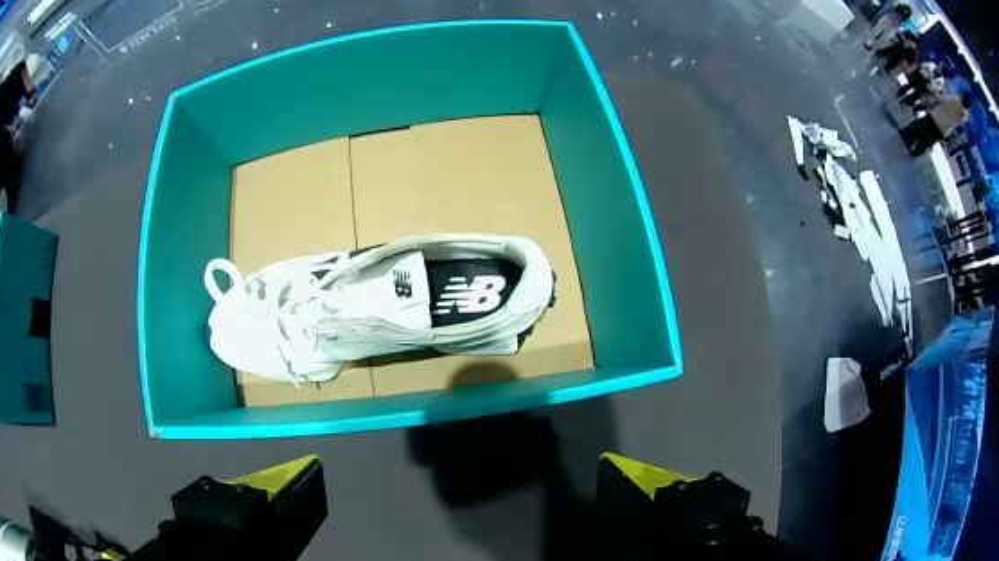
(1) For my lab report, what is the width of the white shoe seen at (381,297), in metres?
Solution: 0.075 metres
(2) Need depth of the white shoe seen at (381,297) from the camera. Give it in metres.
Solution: 0.251 metres
